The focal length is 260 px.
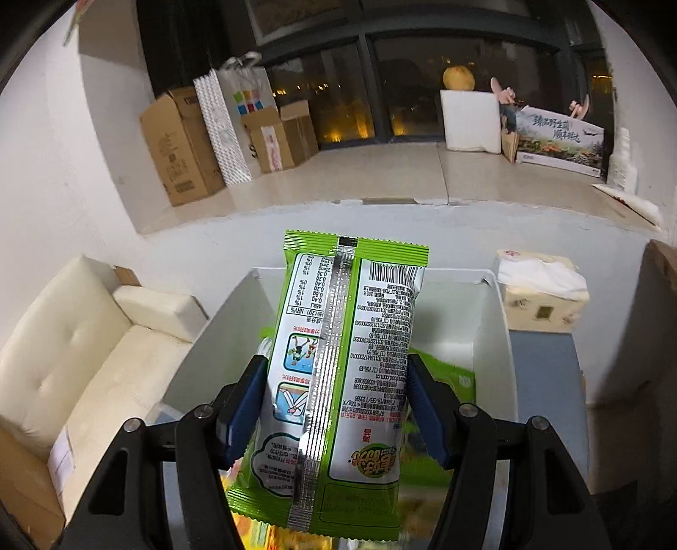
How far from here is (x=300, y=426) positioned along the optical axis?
94 mm

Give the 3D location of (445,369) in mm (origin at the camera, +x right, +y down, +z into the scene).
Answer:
(123, 85, 259)

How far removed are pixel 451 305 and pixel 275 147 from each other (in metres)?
0.688

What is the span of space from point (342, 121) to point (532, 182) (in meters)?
0.681

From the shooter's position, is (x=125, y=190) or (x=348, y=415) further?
(x=125, y=190)

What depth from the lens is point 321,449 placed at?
9.0 cm

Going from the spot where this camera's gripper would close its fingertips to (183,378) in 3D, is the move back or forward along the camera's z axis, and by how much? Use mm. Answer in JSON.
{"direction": "forward", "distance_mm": 86}

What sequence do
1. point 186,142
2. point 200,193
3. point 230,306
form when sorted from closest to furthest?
point 230,306 → point 186,142 → point 200,193

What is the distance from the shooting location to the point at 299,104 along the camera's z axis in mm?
751

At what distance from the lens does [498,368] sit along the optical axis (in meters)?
0.174

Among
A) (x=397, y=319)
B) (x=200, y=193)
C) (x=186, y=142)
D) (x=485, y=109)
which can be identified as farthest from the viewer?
(x=200, y=193)

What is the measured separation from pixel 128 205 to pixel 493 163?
1062 mm

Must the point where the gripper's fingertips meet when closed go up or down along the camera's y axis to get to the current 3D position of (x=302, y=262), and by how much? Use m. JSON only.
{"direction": "up", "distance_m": 0.051}

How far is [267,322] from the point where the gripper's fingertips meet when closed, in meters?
0.248

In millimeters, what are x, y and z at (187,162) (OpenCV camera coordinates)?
(-458, -406, 645)

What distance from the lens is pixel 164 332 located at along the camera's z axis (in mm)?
865

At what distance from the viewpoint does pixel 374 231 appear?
1.408 feet

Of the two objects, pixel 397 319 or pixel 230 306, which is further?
pixel 230 306

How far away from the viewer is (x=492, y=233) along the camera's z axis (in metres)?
0.353

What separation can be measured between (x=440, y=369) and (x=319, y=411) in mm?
209

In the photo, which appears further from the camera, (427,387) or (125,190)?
(125,190)

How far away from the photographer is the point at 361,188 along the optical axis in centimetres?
45.2

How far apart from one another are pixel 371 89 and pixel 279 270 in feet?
2.454

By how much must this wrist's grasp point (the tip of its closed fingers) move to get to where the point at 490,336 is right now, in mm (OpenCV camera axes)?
(149, 5, 85)

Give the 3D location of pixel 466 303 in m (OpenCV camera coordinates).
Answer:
(0.147, 0.013, 0.261)

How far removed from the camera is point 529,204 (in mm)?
305

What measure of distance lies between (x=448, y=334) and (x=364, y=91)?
831mm
